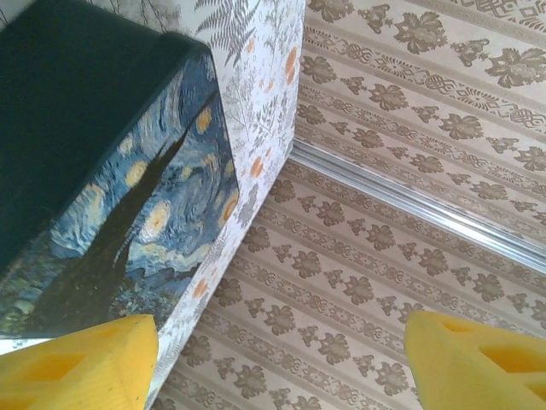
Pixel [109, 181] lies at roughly 117 millimetres from the camera.
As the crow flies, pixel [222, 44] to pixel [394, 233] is 660 millimetres.
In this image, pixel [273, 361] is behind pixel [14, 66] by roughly 598 millimetres.
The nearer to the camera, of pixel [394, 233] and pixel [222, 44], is pixel [222, 44].
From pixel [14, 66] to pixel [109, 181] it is 60 millimetres.
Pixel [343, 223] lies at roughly 829 millimetres from the camera.
